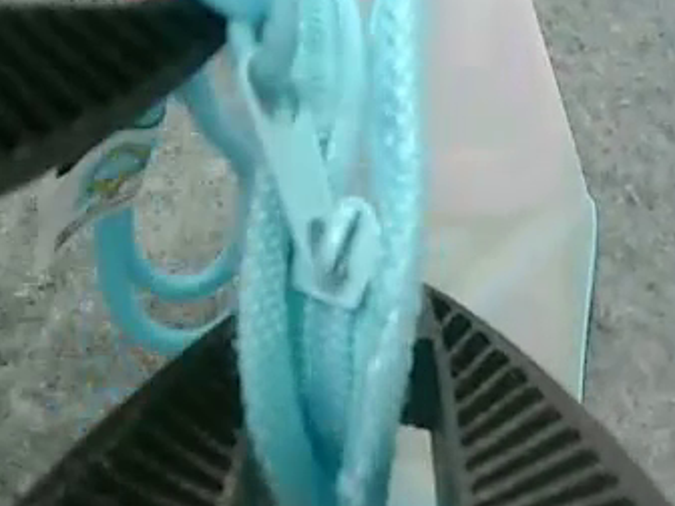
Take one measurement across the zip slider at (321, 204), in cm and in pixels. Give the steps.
Actual size ≈ 2.6 cm
Opposite edges: (292, 90), (349, 308)
Apparent size = √((349 - 292)² + (308 - 90)²) = 225 px
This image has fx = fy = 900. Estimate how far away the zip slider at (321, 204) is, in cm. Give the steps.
Depth = focal length · actual size / apparent size = 900 · 2.6 / 225 = 10.4 cm
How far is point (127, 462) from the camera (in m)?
0.091
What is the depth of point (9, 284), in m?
0.234
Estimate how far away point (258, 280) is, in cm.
10.4
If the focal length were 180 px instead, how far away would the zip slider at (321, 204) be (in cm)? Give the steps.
Depth = focal length · actual size / apparent size = 180 · 2.6 / 225 = 2.1 cm
